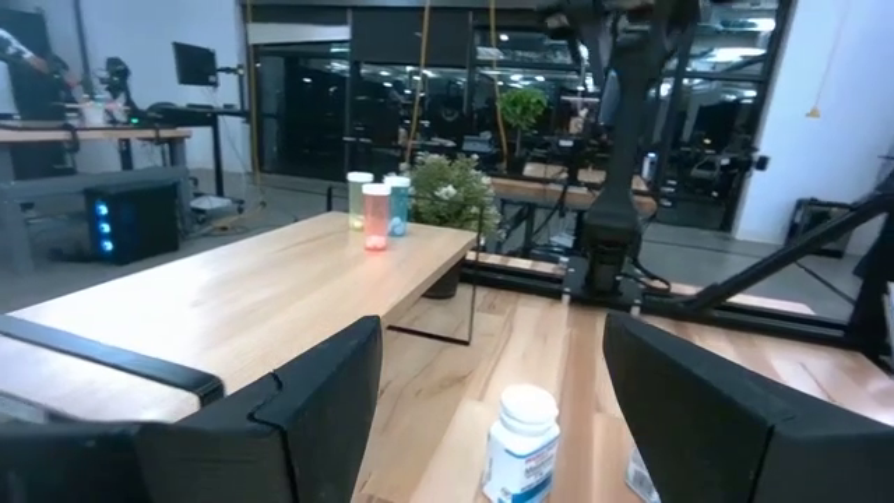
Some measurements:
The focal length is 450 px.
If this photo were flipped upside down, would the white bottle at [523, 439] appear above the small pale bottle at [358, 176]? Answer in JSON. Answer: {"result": "yes"}
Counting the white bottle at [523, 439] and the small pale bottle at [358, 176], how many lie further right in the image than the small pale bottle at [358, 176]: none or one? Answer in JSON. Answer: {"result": "one"}
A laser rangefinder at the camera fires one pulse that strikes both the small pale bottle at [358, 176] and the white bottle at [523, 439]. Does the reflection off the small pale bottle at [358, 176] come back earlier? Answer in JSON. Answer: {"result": "no"}
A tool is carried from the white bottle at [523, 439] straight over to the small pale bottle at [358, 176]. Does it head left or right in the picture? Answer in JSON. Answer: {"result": "left"}
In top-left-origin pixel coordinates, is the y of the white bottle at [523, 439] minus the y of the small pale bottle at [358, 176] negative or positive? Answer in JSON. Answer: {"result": "positive"}
